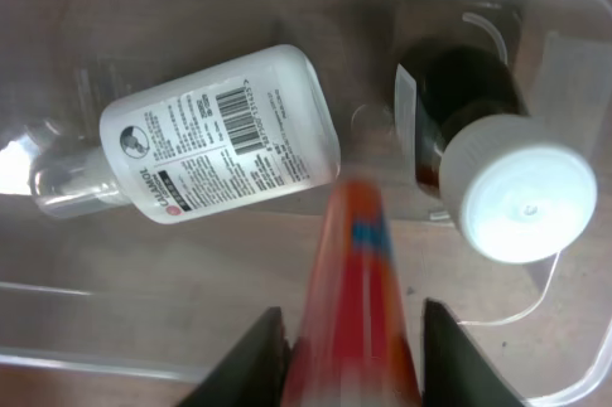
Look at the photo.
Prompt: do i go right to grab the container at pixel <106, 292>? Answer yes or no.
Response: no

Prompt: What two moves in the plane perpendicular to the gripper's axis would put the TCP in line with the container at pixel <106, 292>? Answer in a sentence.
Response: The sideways and vertical offset from the gripper's axis to the container at pixel <106, 292> is 145mm to the left and 99mm down.

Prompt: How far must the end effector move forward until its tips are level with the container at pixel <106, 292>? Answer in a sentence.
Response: Only counting the approach direction, the container at pixel <106, 292> is forward of the fingertip plane by 129mm.

